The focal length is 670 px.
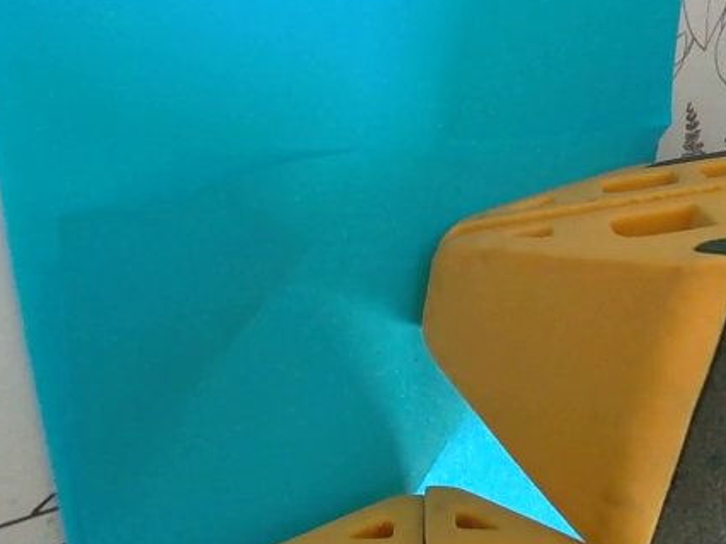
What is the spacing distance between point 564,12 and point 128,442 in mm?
77

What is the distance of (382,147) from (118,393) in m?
0.04

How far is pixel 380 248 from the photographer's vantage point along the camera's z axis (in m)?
0.09

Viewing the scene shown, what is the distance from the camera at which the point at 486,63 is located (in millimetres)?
85

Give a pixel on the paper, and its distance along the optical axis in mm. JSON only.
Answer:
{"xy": [299, 121], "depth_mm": 74}

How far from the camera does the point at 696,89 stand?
11.2cm

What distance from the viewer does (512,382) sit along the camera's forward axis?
77mm

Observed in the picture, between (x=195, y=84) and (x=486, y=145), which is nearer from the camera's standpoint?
(x=195, y=84)

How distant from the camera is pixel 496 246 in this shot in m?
0.08

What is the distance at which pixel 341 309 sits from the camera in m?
0.08

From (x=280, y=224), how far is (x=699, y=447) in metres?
0.05

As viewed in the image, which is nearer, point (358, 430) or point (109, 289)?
point (109, 289)

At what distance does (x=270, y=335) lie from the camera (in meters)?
0.08

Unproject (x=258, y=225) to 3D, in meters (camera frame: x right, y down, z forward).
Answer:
(-0.011, -0.005, 0.075)

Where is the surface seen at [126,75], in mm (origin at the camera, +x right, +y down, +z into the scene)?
(-22, -18, 63)

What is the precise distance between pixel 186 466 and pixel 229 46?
4.7 cm

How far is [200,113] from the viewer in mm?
68

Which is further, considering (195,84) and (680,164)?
(680,164)
